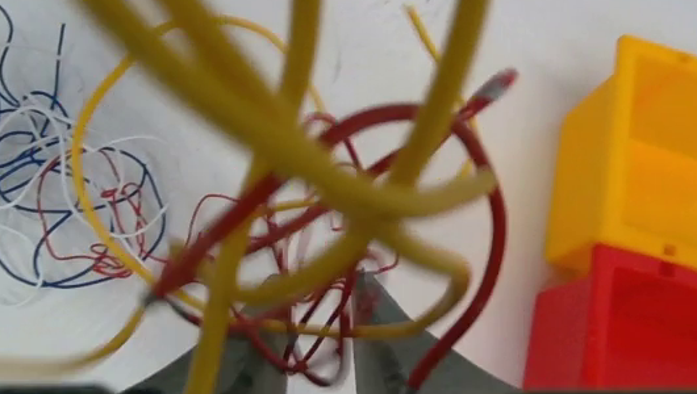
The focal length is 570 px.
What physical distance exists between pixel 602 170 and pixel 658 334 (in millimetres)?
119

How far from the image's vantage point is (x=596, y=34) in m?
0.414

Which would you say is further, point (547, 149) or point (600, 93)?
point (547, 149)

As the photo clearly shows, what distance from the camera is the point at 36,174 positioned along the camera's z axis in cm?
31.6

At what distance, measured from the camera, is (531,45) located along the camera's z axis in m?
0.402

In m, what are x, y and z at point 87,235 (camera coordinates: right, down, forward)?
(-0.145, 0.022, 0.309)

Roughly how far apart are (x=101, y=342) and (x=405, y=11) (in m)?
0.284

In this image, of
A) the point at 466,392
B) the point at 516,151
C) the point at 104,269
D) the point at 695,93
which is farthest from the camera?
the point at 516,151

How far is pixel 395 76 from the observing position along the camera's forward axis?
375 millimetres

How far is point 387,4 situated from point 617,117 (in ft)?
0.567

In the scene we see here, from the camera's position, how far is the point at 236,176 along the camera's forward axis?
1.101 feet

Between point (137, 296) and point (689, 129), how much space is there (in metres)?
0.343

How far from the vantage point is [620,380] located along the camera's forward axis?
1.073 feet

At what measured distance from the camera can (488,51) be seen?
39.4cm

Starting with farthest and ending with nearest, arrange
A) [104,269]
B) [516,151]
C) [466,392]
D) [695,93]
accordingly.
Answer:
[516,151] → [695,93] → [104,269] → [466,392]

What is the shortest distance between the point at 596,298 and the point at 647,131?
16.0 centimetres

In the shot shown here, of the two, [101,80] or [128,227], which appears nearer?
[128,227]

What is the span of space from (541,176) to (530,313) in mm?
89

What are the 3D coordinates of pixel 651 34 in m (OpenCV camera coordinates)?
(0.220, -0.118, 0.423)

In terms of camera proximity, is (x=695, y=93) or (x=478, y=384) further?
(x=695, y=93)

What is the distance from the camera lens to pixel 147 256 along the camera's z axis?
0.310 meters

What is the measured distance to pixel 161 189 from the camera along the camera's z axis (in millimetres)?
325

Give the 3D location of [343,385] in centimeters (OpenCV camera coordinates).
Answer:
(-0.3, 10.3, 30.5)
